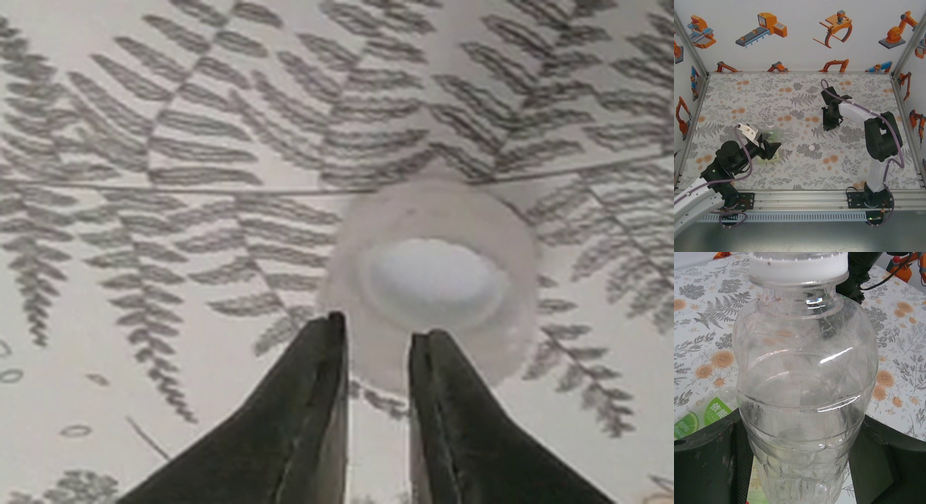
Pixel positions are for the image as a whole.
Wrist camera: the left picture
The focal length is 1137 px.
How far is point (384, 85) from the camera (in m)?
0.150
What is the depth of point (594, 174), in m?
0.154
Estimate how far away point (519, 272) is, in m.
0.164
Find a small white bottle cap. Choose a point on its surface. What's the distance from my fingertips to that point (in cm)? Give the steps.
Where the fingertips would meet: pixel (375, 346), depth ≈ 14.9 cm
Small white bottle cap: pixel (433, 280), depth ≈ 16.4 cm
Forward = object depth - fingertip depth = 16.4 - 14.9 = 1.5 cm
Right of the fingertips ≈ 0.8 cm
Down from the fingertips ≈ -0.7 cm
Distance = √(forward² + right² + down²) = √(1.5² + 0.8² + (-0.7)²) = 1.8 cm
